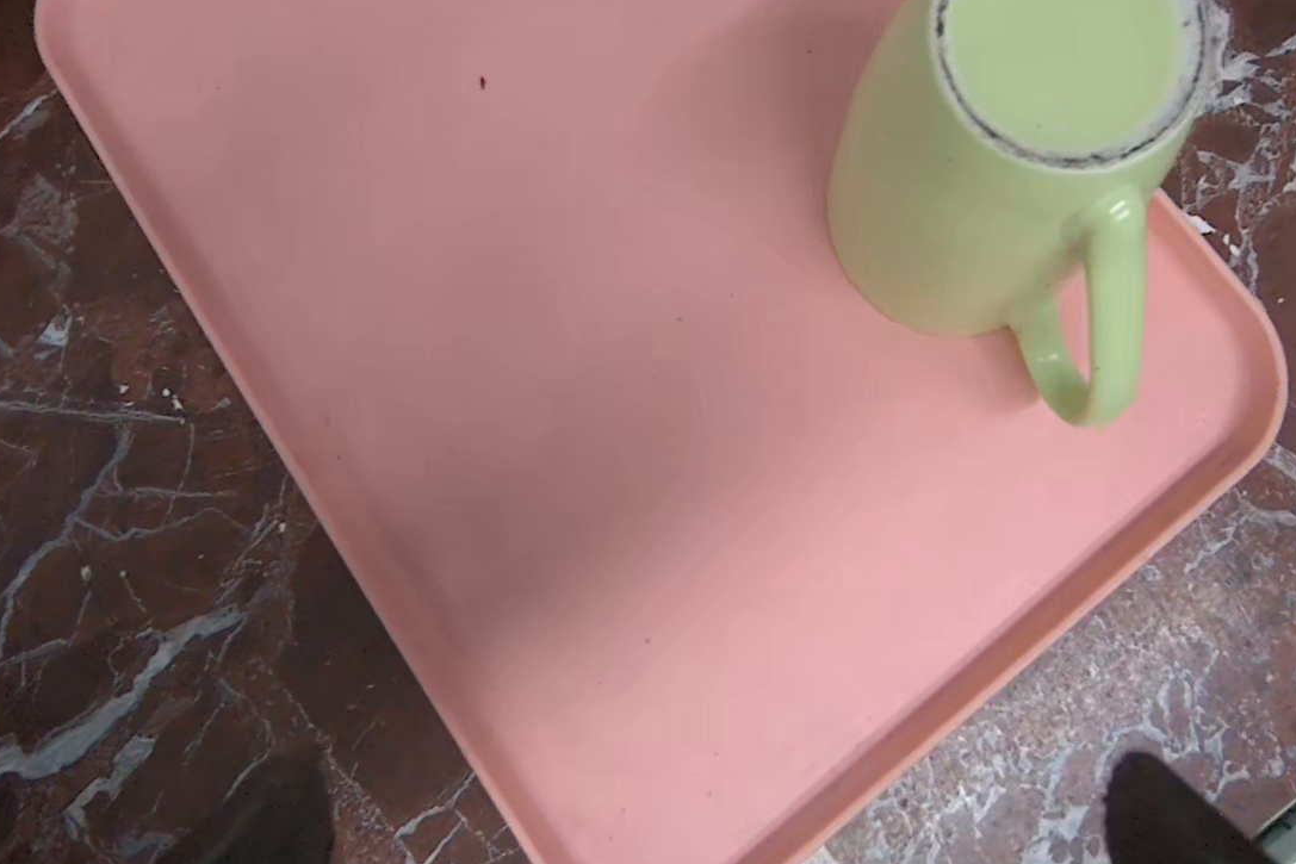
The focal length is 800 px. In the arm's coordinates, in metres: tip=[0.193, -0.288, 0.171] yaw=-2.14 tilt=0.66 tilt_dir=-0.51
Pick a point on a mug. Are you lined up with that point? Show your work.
Mug: pixel (1010, 131)
Where the gripper would land if it went straight down: (738, 626)
Offset right in the picture ≈ 0.058 m
Offset up in the picture ≈ 0.105 m
Picture right, in the arm's axes = (cos(yaw), sin(yaw)) = (cos(-2.14), sin(-2.14)) = (-0.539, -0.842)
Picture up, in the arm's axes = (-sin(yaw), cos(yaw)) = (0.842, -0.539)
Move = offset right × picture right + offset up × picture up = 0.058 × (-0.539, -0.842) + 0.105 × (0.842, -0.539) = (0.057, -0.105) m
Goal = tip + move = (0.193, -0.288) + (0.057, -0.105) = (0.250, -0.393) m
Distance to move = √(0.057² + (-0.105)²) = 0.119 m
Lined up (within 0.02 m)? 0.119 ≥ 0.02, so no
